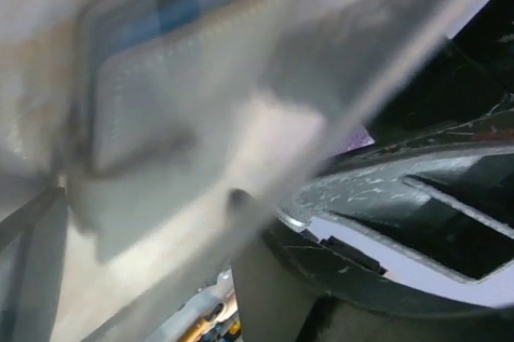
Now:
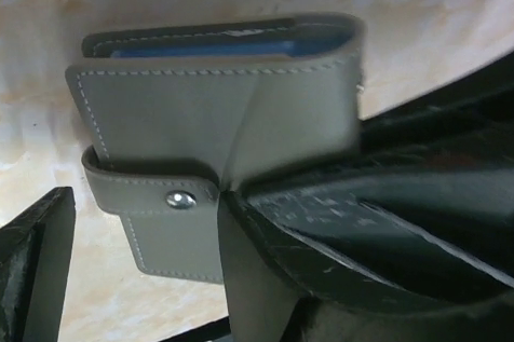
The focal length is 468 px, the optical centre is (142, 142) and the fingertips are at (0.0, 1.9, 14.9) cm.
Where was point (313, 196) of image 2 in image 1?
[365, 177]
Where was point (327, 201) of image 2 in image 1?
[375, 180]
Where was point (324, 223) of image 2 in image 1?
[360, 201]
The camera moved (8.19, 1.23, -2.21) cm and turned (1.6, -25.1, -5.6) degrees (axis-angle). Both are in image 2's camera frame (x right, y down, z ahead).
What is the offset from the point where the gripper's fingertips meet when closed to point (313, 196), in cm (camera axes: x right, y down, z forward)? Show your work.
Match in image 1: (365, 177)
Lens distortion: small
Corrected for the turn = (365, 177) rotated by (-1.6, 25.1, 5.6) degrees = (704, 252)
Shift in x = 704 - 313 = 391 px
Pixels from centre = 704 - 142 = 562 px
Depth = (focal length * move right - pixels from centre * move ahead) / shift = (468 * 8.19 - 562 * (-2.21)) / 391 = (3832.92 - (-1242.02)) / 391 = 5074.94 / 391 = 13.0 cm
Right of the camera = (x - centre x) * depth / focal length = (313 - 142) * 13.0 / 468 = 4.8 cm
Down from the camera = (y - centre y) * depth / focal length = (196 - 142) * 13.0 / 468 = 1.5 cm
From the fingertips = (right, down, depth) - fingertips = (4.8, 1.5, 13.0) - (0.0, 1.9, 14.9) = (4.8, -0.4, -1.9) cm
Would closing now pinch that exact spot? maybe
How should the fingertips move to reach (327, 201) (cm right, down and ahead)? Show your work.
Match in image 1: (375, 180)
Lens distortion: small
Corrected for the turn = (375, 180) rotated by (-1.6, 25.1, 5.6) degrees = (724, 259)
Shift in x = 724 - 327 = 397 px
Pixels from centre = 724 - 142 = 582 px
Depth = (focal length * move right - pixels from centre * move ahead) / shift = (468 * 8.19 - 582 * (-2.21)) / 397 = (3832.92 - (-1286.22)) / 397 = 5119.14 / 397 = 12.9 cm
Right of the camera = (x - centre x) * depth / focal length = (327 - 142) * 12.9 / 468 = 5.1 cm
Down from the camera = (y - centre y) * depth / focal length = (201 - 142) * 12.9 / 468 = 1.6 cm
From the fingertips = (right, down, depth) - fingertips = (5.1, 1.6, 12.9) - (0.0, 1.9, 14.9) = (5.1, -0.3, -2.0) cm
Would closing now pinch that exact spot? no
